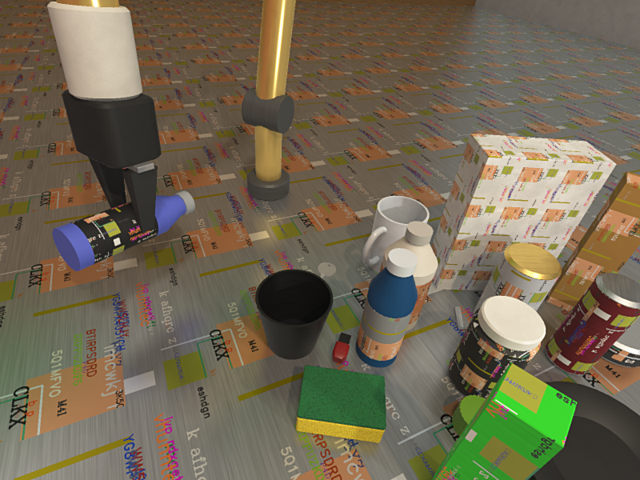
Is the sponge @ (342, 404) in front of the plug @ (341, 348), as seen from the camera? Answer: Yes
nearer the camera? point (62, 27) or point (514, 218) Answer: Point (62, 27)
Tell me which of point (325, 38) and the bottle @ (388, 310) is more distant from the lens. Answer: Point (325, 38)
